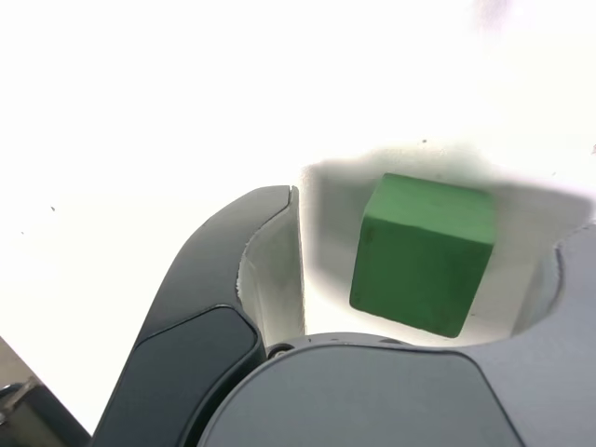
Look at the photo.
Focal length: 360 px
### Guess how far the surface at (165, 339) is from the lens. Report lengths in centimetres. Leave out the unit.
6.9

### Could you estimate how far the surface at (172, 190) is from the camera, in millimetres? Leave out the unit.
194

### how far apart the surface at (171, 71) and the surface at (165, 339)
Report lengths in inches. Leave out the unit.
5.2

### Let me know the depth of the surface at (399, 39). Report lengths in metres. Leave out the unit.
0.120

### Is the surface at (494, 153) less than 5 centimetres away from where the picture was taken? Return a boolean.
False

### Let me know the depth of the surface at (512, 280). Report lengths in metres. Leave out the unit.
0.144

